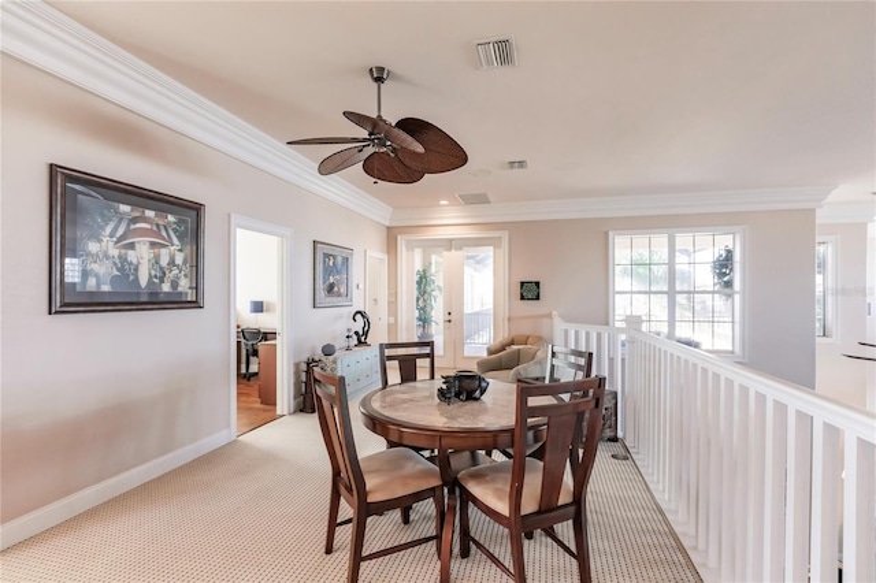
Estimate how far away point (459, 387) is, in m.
2.344
